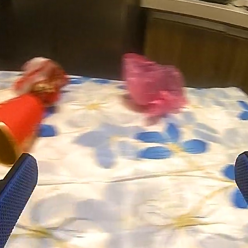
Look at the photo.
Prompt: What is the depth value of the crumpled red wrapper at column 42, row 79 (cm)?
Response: 35.0cm

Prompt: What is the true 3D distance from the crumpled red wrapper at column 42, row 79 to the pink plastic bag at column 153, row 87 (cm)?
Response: 17.3cm

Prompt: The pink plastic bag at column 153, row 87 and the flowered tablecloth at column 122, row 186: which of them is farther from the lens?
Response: the pink plastic bag

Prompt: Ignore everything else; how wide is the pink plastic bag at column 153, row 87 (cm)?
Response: 10.2cm

